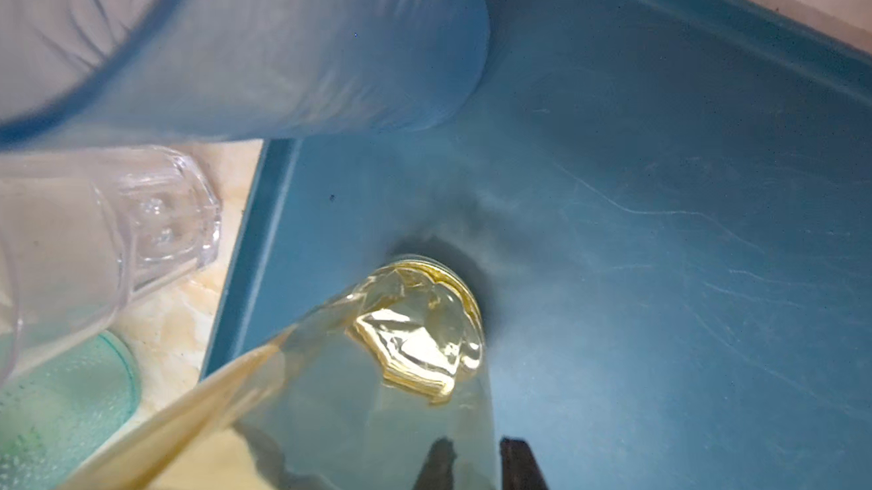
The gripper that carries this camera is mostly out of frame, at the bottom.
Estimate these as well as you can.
In this image, the tray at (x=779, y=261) sits on the gripper's right.
The approach-axis offset between the TCP and the tray is 8.2 centimeters.
In the wrist camera image, the vertical offset of the tray from the gripper's pointing line is 0.4 centimeters up.
